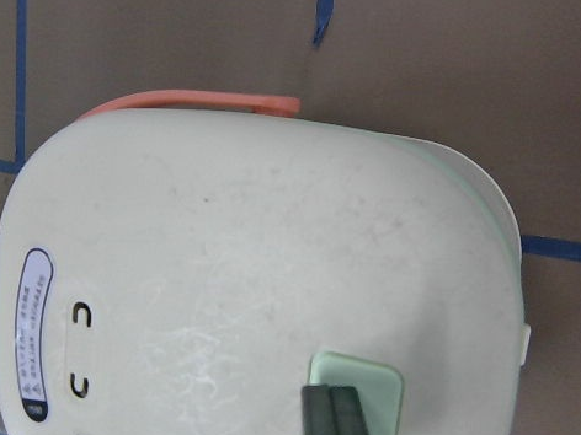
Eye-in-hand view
From where the picture was taken, the button at (382, 395) is about 15 cm away.
Of the spot at (350, 257) and the spot at (441, 94), nearest the camera position is the spot at (350, 257).
Looking at the spot at (10, 352) and the spot at (404, 16), what sits nearer the lens is the spot at (10, 352).
From the lens, the spot at (59, 213) is about 19 cm away.
The estimated depth of the spot at (326, 106) from the camera is 34 cm.
The spot at (376, 192) sits 15 cm from the camera.
A string stretched from the spot at (350, 257) to the button at (382, 395) would measure 4 cm.
